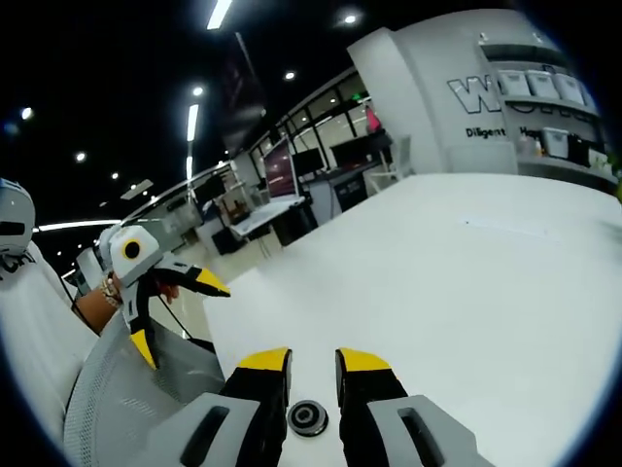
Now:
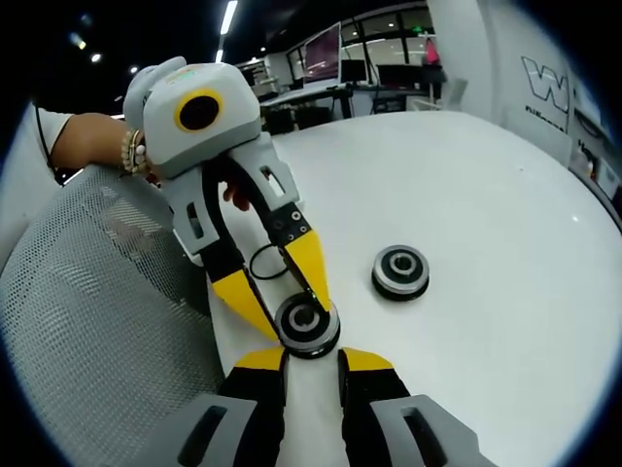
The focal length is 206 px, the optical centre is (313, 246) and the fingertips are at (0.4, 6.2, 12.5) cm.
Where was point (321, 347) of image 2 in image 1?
[315, 430]
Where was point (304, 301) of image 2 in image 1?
[304, 405]
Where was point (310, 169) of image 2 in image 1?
[287, 298]
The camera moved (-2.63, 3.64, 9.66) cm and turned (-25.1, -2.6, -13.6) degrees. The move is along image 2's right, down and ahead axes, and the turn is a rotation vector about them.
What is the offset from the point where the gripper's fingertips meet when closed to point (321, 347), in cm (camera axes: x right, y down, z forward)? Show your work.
Match in image 1: (315, 430)
Lens distortion: too large to triangulate
Depth ≈ 11.3 cm
Right of the camera ≈ 0.4 cm
Down from the camera ≈ 6.0 cm
Offset = (right, down, depth) - fingertips = (0.4, 6.0, 11.3) - (0.4, 6.2, 12.5) = (0.0, -0.2, -1.2) cm
Is that point where the fingertips would close? yes
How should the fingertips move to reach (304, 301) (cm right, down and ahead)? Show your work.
Match in image 1: (304, 405)
Lens distortion: too large to triangulate
Depth ≈ 13.1 cm
Right of the camera = (x - centre x) × depth / focal length = (304 - 313) × 13.1 / 206 = -0.6 cm
Down from the camera = (y - centre y) × depth / focal length = (301 - 246) × 13.1 / 206 = 3.5 cm
Offset = (right, down, depth) - fingertips = (-0.6, 3.5, 13.1) - (0.4, 6.2, 12.5) = (-1.0, -2.7, 0.6) cm
Is that point where the fingertips would close? no
